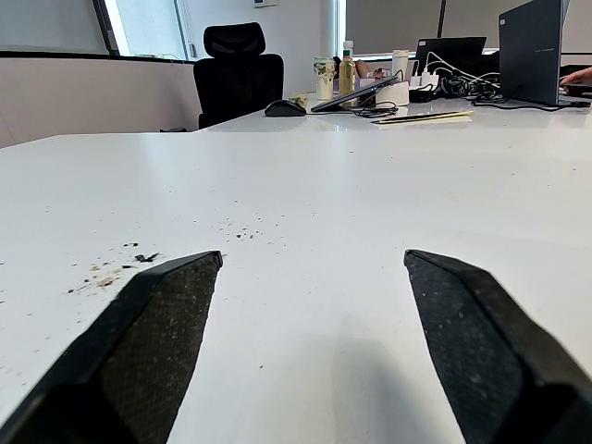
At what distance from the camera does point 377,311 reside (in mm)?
137

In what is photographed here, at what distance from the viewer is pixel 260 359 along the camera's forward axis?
0.117 metres

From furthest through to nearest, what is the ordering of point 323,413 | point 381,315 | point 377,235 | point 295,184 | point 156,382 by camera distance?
point 295,184
point 377,235
point 381,315
point 323,413
point 156,382

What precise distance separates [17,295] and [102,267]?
4.4 cm

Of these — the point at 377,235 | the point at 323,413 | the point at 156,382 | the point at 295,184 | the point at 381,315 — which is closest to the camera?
the point at 156,382

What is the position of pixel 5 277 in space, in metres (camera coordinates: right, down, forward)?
(-0.190, 0.025, 0.176)

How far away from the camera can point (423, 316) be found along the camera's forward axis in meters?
0.089

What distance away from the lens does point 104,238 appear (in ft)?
0.714

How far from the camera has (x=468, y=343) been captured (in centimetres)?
6.3

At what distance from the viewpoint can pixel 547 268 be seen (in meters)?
0.153

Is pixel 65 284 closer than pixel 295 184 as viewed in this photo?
Yes

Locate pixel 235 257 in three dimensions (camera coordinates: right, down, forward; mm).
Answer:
(-45, 12, 186)

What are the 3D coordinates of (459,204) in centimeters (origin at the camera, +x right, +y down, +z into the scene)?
(12.8, -2.8, 23.0)

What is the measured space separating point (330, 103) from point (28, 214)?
30.35 inches

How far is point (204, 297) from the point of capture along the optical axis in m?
0.091

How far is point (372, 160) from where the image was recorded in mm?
361

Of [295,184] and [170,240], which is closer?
[170,240]

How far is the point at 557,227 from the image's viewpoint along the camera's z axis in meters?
0.192

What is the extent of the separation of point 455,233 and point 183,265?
0.181 meters

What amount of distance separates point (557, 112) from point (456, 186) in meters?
0.709

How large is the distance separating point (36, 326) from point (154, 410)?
130 mm

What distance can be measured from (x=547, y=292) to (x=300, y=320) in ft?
0.402

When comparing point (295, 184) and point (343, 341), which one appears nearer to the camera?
point (343, 341)
